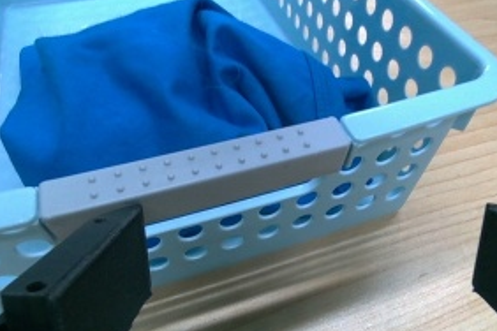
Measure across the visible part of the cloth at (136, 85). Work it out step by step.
Real size ≈ 12.1 cm
Edges: (8, 114), (297, 49)
Apparent size = √((297 − 8)² + (114 − 49)²) = 296 px
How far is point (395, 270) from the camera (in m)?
0.174
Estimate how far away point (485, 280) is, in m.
0.092
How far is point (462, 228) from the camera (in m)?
0.189
